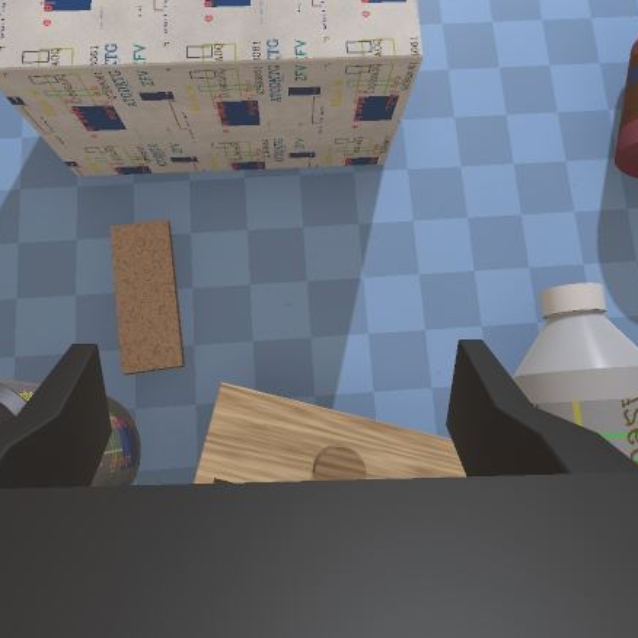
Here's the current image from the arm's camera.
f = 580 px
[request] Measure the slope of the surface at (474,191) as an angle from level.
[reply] about 0°
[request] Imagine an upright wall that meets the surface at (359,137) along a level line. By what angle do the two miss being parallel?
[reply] about 0°
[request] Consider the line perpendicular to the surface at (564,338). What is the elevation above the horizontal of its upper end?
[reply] about 37°
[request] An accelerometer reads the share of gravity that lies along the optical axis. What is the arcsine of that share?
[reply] about 80°
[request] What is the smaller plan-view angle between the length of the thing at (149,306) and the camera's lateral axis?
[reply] about 81°
